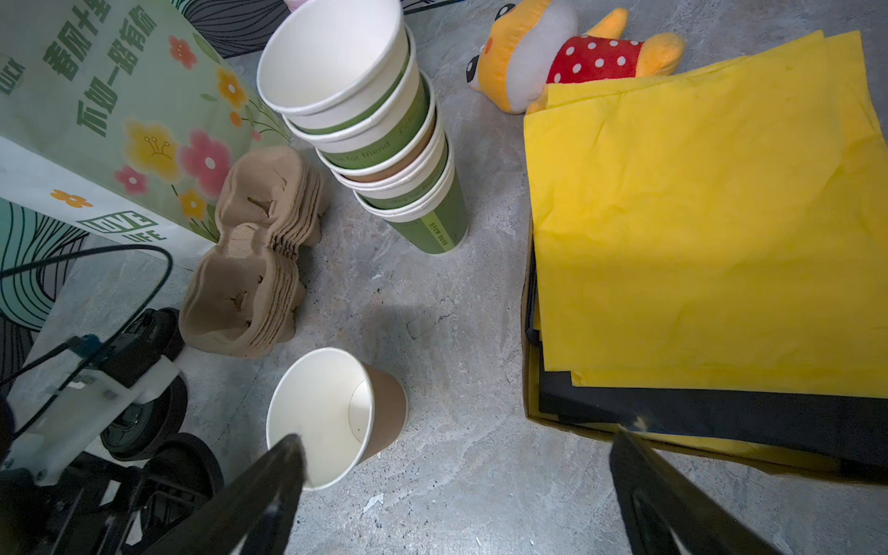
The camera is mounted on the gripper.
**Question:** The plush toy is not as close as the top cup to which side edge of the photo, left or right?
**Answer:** left

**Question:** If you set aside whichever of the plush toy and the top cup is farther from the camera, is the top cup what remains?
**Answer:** yes

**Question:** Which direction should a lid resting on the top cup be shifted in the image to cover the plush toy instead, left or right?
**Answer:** right

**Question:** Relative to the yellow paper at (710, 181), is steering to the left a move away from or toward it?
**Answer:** away from

